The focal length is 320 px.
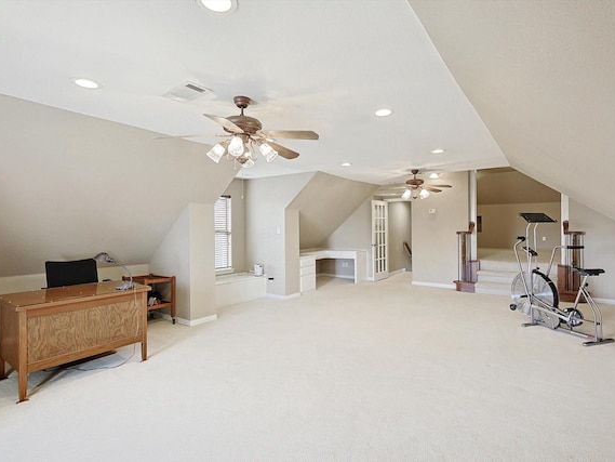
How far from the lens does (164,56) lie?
1.96m

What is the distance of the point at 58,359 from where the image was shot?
9.86 feet

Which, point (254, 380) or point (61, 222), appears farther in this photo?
point (61, 222)

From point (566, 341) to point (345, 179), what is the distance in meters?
4.49

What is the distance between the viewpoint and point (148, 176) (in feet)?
13.2

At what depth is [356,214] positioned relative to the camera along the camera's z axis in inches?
339

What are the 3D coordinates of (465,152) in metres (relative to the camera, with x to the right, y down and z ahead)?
(2.20, -1.10, 4.44)

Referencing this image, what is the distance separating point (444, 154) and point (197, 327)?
432cm

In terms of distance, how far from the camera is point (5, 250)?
386 centimetres

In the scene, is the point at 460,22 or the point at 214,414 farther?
the point at 214,414

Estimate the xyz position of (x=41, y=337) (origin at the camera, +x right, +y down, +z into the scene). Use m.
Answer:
(-2.34, 0.93, 2.93)

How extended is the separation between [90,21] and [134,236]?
3.66m

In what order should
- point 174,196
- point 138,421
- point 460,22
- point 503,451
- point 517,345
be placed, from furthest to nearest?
point 174,196, point 517,345, point 138,421, point 503,451, point 460,22

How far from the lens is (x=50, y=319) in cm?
299

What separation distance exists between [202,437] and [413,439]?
4.60 ft

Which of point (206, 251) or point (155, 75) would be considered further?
point (206, 251)

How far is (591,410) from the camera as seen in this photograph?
235 cm

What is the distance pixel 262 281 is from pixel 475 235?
15.2ft

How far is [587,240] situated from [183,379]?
6.79m

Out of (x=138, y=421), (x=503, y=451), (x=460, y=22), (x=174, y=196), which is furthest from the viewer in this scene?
(x=174, y=196)

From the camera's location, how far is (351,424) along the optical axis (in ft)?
7.48

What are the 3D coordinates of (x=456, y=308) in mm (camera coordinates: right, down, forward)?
(2486, 1293, 5299)

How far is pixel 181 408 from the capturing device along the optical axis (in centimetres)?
257
